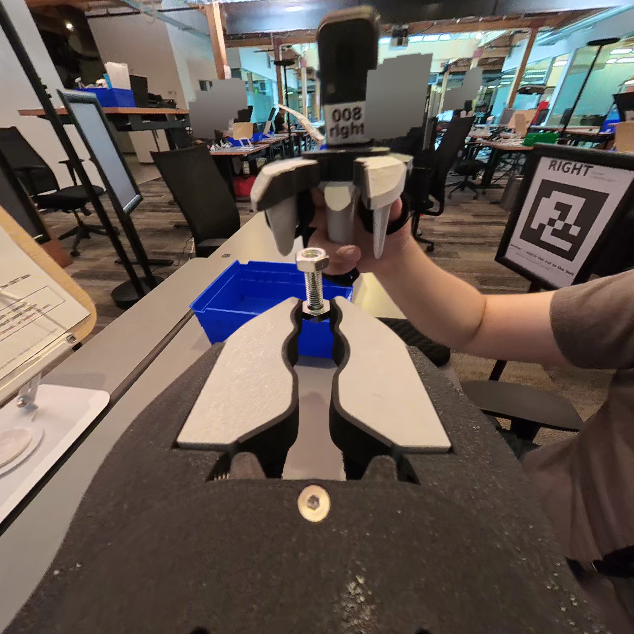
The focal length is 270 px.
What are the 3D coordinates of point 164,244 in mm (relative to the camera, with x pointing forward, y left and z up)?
(2987, 1715, 818)

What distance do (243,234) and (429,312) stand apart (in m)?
1.029

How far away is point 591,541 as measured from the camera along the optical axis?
0.943 ft

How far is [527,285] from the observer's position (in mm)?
2087

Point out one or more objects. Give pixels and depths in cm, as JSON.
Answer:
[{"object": "bolt", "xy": [314, 288], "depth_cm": 12.2}, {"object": "blue bin", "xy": [247, 301], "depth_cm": 68.9}, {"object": "grey table", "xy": [137, 343], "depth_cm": 56.7}, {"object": "hex nut", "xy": [311, 260], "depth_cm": 11.1}]

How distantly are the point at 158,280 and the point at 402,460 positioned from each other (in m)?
2.408

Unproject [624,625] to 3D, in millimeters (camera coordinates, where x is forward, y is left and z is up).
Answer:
(251, -290, -292)

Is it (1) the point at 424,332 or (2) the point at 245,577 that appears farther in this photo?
(1) the point at 424,332

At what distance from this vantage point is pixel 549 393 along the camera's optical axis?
0.579 meters

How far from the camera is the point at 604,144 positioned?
3112 millimetres

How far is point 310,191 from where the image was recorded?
0.210 meters

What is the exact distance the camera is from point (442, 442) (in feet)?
0.211

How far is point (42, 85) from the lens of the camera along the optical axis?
1.310 m

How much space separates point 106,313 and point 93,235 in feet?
6.720

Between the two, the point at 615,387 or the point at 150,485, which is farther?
the point at 615,387

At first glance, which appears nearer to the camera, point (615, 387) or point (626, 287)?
point (626, 287)

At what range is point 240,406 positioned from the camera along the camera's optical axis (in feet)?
0.236

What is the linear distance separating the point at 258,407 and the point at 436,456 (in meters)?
0.045
